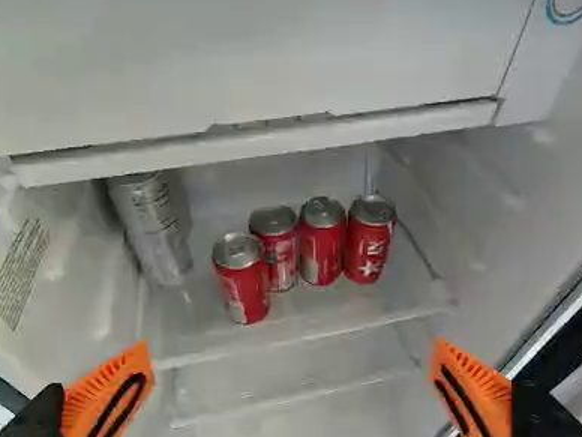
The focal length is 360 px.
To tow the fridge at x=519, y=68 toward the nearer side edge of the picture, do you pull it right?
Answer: yes
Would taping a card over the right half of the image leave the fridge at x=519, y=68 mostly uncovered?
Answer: no
